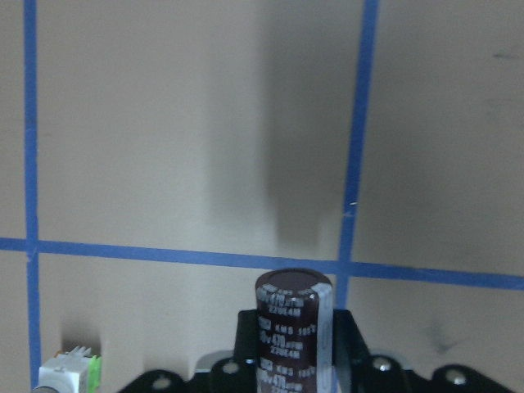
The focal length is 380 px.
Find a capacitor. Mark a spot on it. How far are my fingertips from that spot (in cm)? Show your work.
Where the fingertips would meet: at (293, 333), depth ≈ 16.0 cm
Capacitor: at (293, 296), depth ≈ 14.0 cm
Forward = object depth - fingertip depth = 14.0 - 16.0 = -2.0 cm
Right of the fingertips ≈ -0.2 cm
Down from the fingertips ≈ -2.1 cm
Total distance = √(forward² + right² + down²) = √((-2.0)² + (-0.2)² + (-2.1)²) = 2.9 cm
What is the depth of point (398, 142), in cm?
25.2
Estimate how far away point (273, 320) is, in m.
0.14
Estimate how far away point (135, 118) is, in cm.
26.2
